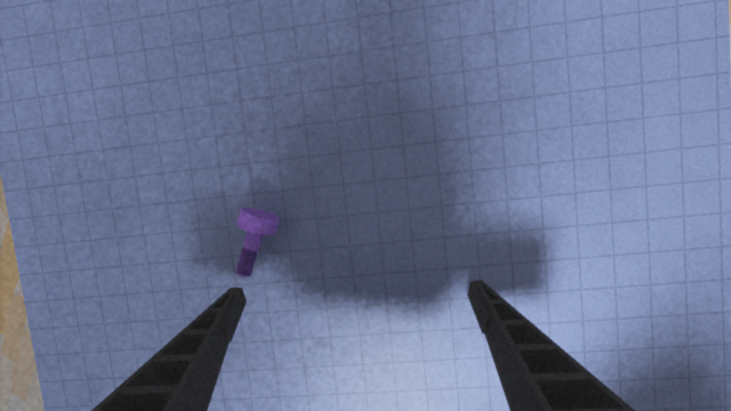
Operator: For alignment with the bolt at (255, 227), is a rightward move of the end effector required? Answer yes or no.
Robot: No.
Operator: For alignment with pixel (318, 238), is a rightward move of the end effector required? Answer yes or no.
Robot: No.
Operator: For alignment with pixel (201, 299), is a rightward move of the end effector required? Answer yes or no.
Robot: No.
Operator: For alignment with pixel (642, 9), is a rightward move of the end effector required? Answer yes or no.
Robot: Yes.
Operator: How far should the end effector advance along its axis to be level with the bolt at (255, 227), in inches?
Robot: 0.3 in.
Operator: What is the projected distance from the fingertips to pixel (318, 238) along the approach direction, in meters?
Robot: 0.016 m.
